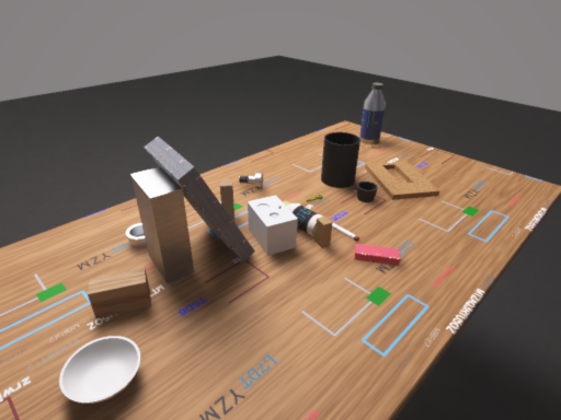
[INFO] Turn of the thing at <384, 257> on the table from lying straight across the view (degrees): 12
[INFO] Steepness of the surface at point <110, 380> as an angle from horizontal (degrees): 0
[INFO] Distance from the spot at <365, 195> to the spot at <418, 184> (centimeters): 16.3
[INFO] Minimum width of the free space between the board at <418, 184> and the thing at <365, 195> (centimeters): 3.9
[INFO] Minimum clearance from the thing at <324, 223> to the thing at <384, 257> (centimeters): 4.8
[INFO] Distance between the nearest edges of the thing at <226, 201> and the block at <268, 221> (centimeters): 4.9
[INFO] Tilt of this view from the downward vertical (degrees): 58
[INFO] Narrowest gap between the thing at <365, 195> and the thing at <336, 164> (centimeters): 4.1
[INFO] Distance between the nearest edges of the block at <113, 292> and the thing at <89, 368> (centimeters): 6.5
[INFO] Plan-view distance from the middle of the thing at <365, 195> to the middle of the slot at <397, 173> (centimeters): 15.0
